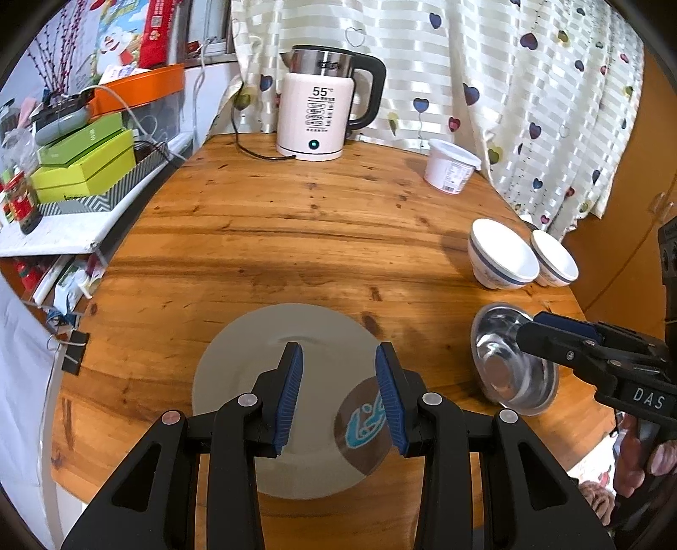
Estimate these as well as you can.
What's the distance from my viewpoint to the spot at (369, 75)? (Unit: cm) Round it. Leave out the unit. 43
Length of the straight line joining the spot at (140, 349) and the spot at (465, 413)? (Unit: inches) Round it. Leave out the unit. 10
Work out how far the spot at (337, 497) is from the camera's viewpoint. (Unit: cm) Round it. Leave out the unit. 14
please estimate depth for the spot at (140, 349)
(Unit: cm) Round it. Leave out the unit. 19
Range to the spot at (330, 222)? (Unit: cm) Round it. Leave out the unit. 35
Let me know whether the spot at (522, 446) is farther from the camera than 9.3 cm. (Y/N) N.
